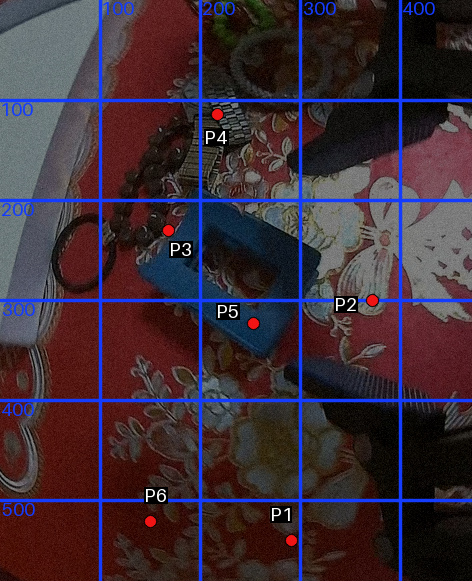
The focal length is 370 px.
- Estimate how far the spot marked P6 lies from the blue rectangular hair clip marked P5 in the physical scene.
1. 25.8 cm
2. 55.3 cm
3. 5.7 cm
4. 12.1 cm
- 4
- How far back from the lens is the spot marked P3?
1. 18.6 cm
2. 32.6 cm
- 1
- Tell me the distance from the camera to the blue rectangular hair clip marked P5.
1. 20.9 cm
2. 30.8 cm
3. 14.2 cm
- 3
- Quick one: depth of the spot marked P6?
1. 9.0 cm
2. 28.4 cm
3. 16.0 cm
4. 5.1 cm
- 3
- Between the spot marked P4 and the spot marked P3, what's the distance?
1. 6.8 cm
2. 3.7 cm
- 1
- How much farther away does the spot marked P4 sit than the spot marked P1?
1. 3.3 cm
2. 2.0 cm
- 1
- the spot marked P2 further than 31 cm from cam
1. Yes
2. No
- 2
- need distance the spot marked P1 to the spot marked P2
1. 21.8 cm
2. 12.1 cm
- 2
